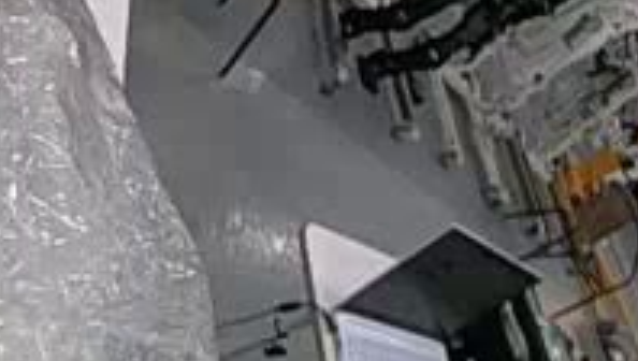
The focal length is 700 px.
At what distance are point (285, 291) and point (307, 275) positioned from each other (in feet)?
4.251

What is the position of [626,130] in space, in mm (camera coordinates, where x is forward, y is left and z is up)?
(4701, -1980, 331)

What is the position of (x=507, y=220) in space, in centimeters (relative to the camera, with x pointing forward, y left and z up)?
(458.8, -118.3, -25.0)

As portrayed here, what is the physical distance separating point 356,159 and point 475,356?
1.808 meters

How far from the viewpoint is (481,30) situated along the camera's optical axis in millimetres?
3275

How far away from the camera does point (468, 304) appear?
49.11 inches

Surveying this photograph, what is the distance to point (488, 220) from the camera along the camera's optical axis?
4.310 m

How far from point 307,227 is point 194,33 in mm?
1495

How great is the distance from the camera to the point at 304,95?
9.823 ft

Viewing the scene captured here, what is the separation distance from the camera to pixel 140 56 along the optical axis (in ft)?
7.081

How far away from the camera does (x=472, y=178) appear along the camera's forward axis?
438.8 cm

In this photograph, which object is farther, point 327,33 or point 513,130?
point 513,130

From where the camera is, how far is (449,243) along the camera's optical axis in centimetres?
105.5

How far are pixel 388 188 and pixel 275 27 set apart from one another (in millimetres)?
935

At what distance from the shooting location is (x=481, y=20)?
3.256m

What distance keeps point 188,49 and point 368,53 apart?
1.447m

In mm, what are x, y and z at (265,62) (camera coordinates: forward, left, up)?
(2820, 221, 480)

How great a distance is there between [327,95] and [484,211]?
161.2cm

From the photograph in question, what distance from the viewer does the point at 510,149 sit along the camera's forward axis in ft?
16.984
